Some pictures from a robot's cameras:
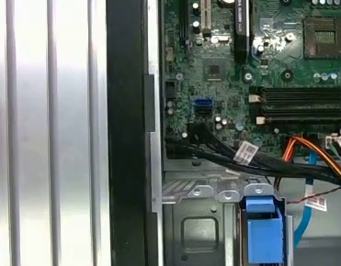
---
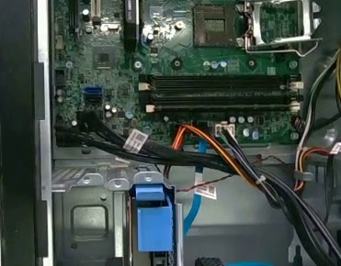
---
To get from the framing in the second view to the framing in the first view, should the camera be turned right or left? Left.
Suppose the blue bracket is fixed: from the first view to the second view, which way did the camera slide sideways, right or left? Right.
